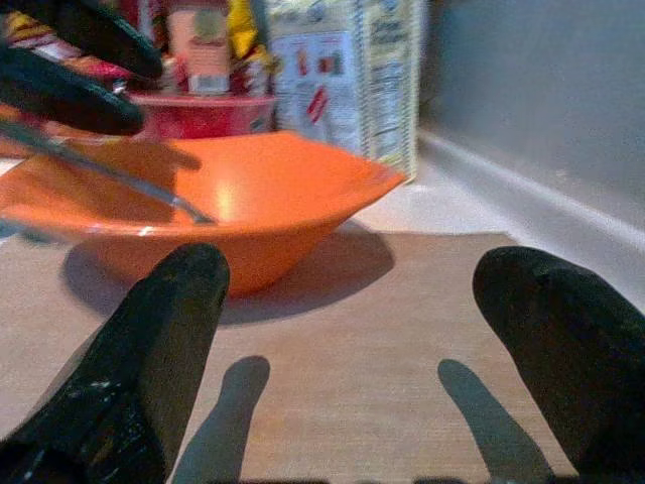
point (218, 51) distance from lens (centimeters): 35.1
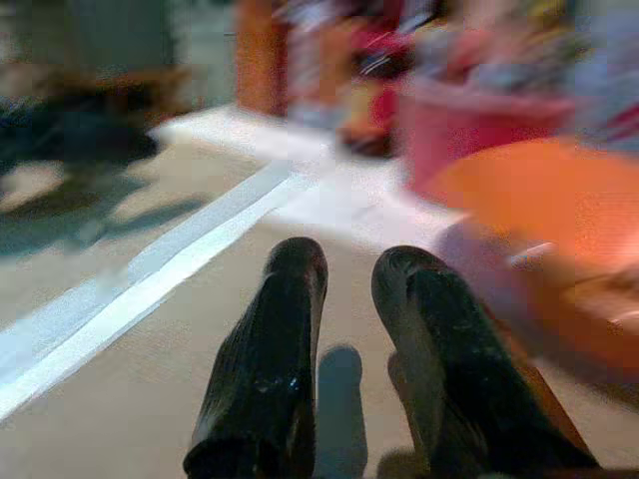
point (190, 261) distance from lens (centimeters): 21.5
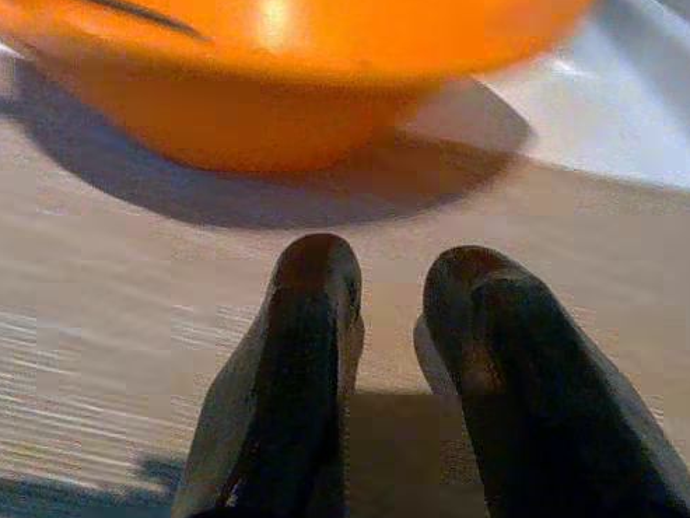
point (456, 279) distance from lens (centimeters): 9.3
